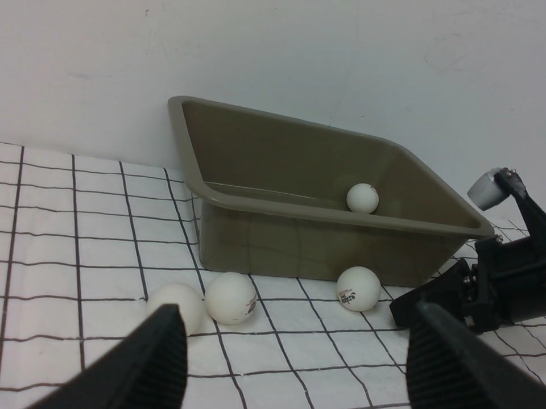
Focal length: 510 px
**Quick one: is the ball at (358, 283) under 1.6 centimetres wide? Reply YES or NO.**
NO

